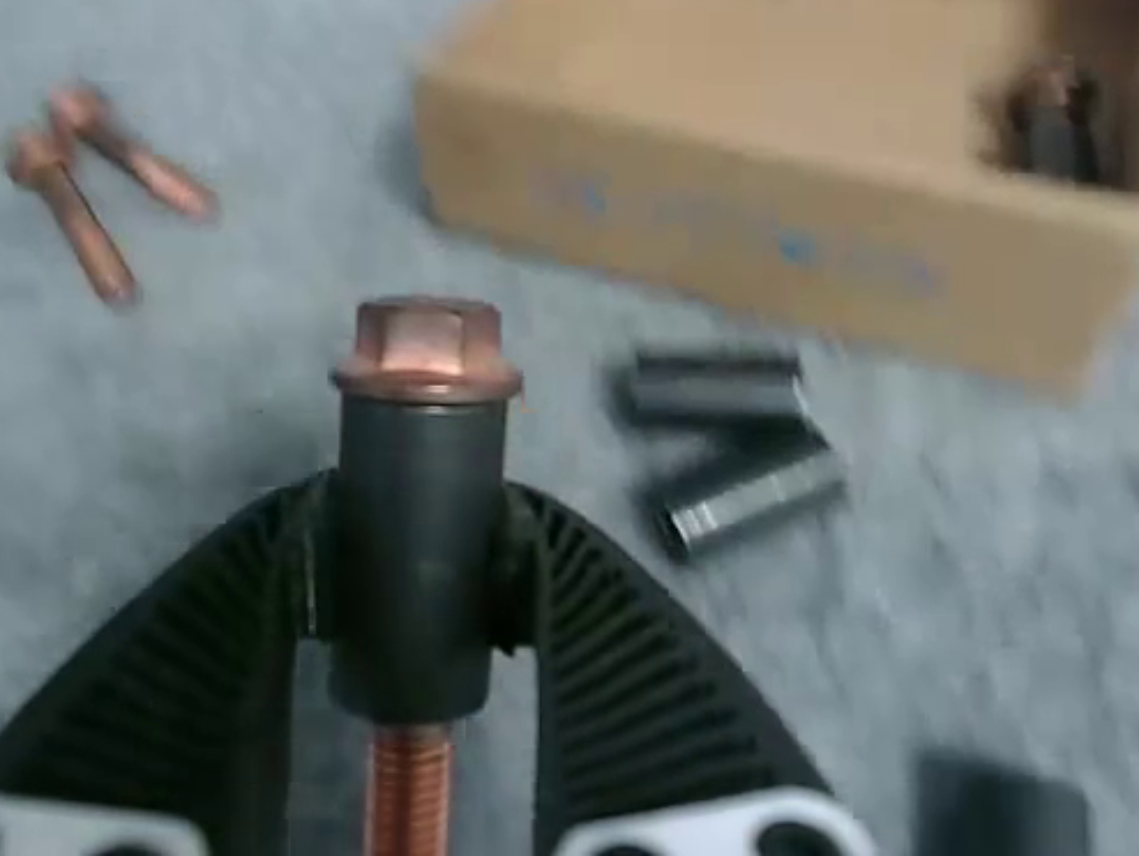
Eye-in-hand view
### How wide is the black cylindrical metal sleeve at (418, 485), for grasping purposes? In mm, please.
18 millimeters

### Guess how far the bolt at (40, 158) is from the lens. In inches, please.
12 inches

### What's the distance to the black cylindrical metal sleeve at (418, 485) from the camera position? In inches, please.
4 inches

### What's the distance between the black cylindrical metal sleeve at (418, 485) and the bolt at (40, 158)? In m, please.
0.24 meters

